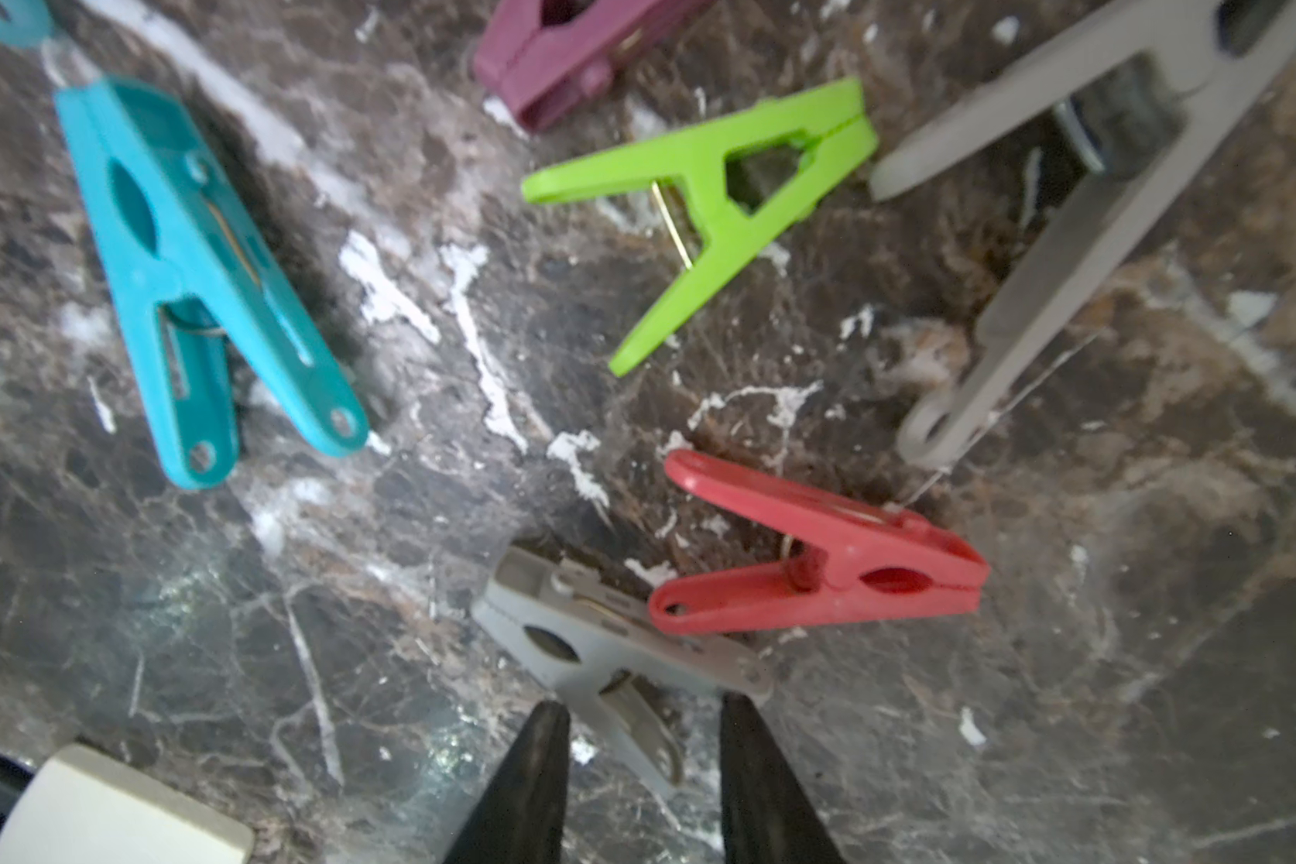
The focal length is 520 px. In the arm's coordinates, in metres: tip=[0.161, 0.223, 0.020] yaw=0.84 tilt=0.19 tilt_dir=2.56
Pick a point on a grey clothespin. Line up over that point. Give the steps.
Grey clothespin: at (577, 632)
Where the gripper would land: (643, 723)
Error right in the picture ≈ -0.011 m
Error up in the picture ≈ 0.018 m
Picture right, in the arm's axes = (cos(yaw), sin(yaw)) = (cos(0.84), sin(0.84)) = (0.667, 0.745)
Picture up, in the arm's axes = (-sin(yaw), cos(yaw)) = (-0.745, 0.667)
Move = error right × picture right + error up × picture up = -0.011 × (0.667, 0.745) + 0.018 × (-0.745, 0.667) = (-0.021, 0.004) m
Target = tip + move = (0.161, 0.223) + (-0.021, 0.004) = (0.140, 0.227) m
Length of the move = √((-0.021)² + 0.004²) = 0.021 m
Lined up to begin with (within 0.02 m)? 0.021 ≥ 0.02, so no
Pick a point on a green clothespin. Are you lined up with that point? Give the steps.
Green clothespin: at (821, 122)
Where the gripper would land: (643, 723)
Error right in the picture ≈ 0.023 m
Error up in the picture ≈ 0.092 m
Picture right, in the arm's axes = (cos(yaw), sin(yaw)) = (cos(0.84), sin(0.84)) = (0.667, 0.745)
Picture up, in the arm's axes = (-sin(yaw), cos(yaw)) = (-0.745, 0.667)
Move = error right × picture right + error up × picture up = 0.023 × (0.667, 0.745) + 0.092 × (-0.745, 0.667) = (-0.053, 0.078) m
Target = tip + move = (0.161, 0.223) + (-0.053, 0.078) = (0.108, 0.301) m
Length of the move = √((-0.053)² + 0.078²) = 0.094 m
Lined up (within 0.02 m)? 0.094 ≥ 0.02, so no
